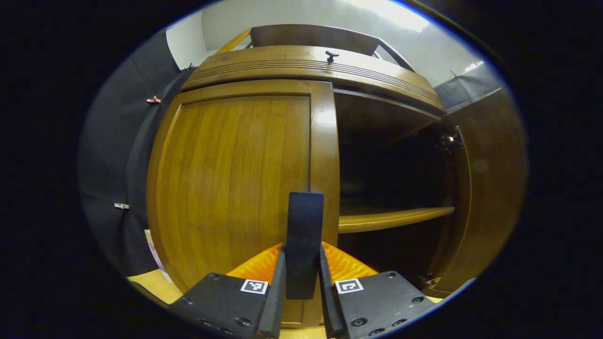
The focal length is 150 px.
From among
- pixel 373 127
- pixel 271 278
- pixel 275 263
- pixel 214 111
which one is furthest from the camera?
pixel 373 127

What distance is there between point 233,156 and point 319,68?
206 mm

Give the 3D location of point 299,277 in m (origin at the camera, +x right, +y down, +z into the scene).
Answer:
(0.000, 0.109, 0.107)

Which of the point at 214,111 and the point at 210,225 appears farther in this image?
the point at 214,111

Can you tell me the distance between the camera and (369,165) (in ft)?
1.765

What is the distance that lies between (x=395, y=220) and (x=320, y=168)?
0.165 m

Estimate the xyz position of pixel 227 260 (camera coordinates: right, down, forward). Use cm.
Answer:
(-9.1, 12.7, 14.5)

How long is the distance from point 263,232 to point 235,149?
0.373 ft

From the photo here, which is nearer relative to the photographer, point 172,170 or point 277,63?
point 172,170

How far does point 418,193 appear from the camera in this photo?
304 mm

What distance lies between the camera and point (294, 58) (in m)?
0.197

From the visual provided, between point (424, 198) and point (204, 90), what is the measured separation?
53.4cm

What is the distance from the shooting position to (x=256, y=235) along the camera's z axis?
15.3cm

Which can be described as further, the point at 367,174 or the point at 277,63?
the point at 367,174

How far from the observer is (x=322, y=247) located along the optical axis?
118 millimetres

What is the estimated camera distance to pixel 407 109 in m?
0.211

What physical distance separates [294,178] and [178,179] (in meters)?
0.159

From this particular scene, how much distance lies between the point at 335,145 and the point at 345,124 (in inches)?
7.91

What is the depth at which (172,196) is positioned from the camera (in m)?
0.151

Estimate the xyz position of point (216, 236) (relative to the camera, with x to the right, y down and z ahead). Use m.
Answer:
(-0.101, 0.089, 0.149)

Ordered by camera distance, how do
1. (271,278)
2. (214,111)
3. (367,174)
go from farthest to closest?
(367,174) → (214,111) → (271,278)

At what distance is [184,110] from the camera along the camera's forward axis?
17.1 cm

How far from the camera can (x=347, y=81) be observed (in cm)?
19.0
